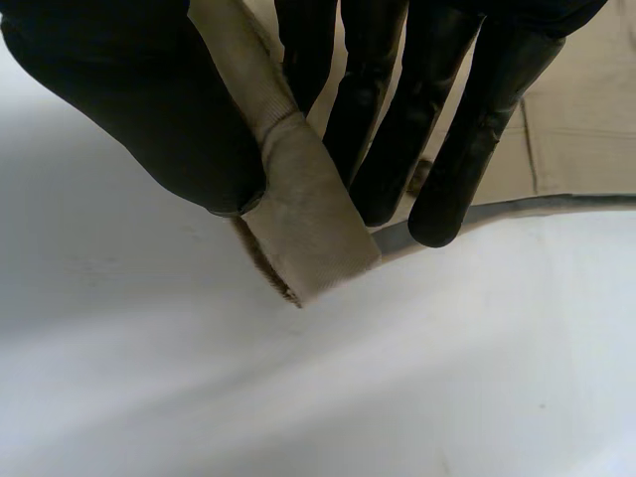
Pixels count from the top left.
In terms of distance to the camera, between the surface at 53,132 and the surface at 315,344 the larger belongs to the surface at 315,344.
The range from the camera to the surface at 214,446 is 159 mm.
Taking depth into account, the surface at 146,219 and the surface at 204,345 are 56 mm apart.
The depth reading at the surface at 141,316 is 153 mm.
